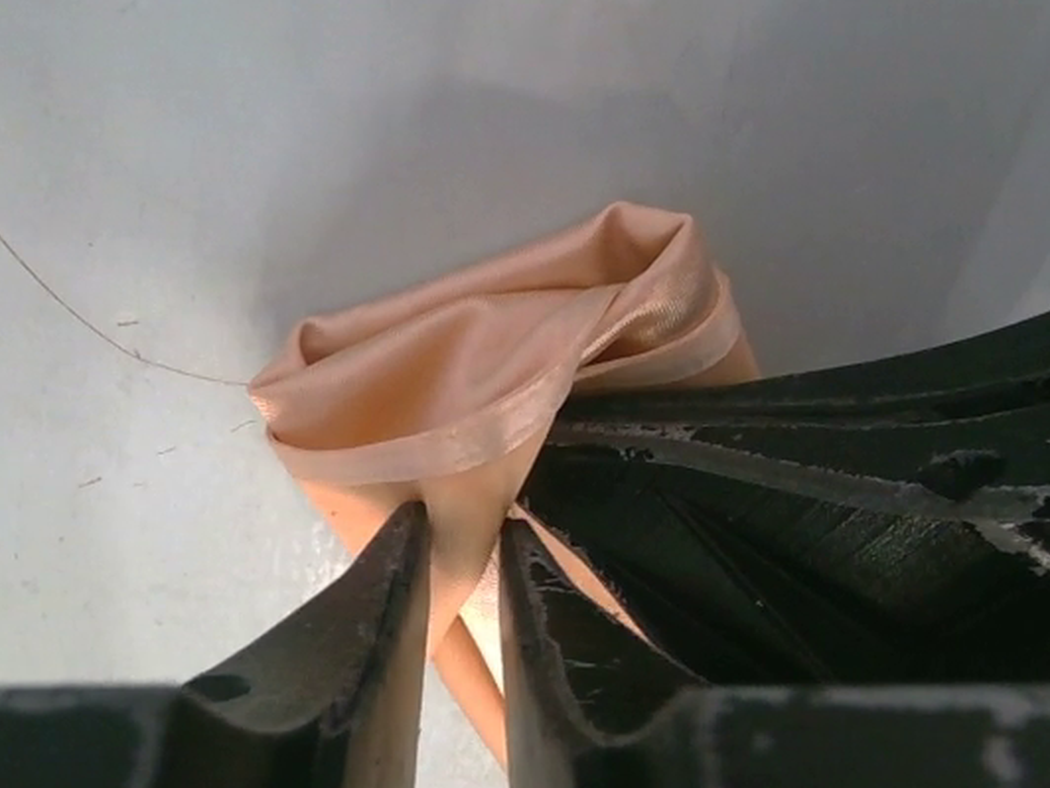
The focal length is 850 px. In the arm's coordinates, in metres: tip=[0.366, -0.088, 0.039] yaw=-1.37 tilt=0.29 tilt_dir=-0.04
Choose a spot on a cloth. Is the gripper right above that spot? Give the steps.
Cloth: at (411, 392)
Spot straight below the gripper: (461, 535)
Offset right in the picture: about -0.008 m
Offset up in the picture: about 0.025 m
Picture right, in the arm's axes = (cos(yaw), sin(yaw)) = (cos(-1.37), sin(-1.37)) = (0.199, -0.980)
Picture up, in the arm's axes = (-sin(yaw), cos(yaw)) = (0.980, 0.199)
Move = offset right * picture right + offset up * picture up = -0.008 * (0.199, -0.980) + 0.025 * (0.980, 0.199) = (0.023, 0.013) m
New position = tip + move = (0.366, -0.088) + (0.023, 0.013) = (0.389, -0.075) m
Distance to move = sqrt(0.023^2 + 0.013^2) = 0.026 m
Lined up (within 0.02 m)? 0.026 >= 0.02, so no
